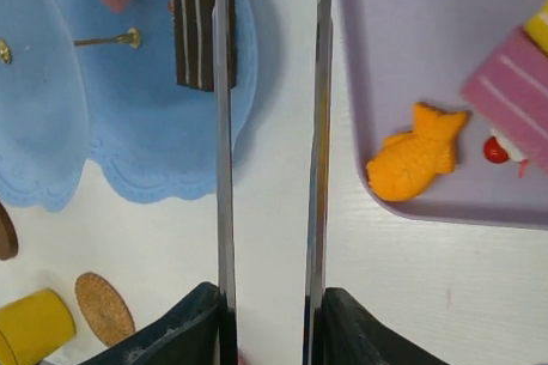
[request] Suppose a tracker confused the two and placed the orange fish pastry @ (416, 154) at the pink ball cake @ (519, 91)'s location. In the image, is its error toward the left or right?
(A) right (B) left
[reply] A
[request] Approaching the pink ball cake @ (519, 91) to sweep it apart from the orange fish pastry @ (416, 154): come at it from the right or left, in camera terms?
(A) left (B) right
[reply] A
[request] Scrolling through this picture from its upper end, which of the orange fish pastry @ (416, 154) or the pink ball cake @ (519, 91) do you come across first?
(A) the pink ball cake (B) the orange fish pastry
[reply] A
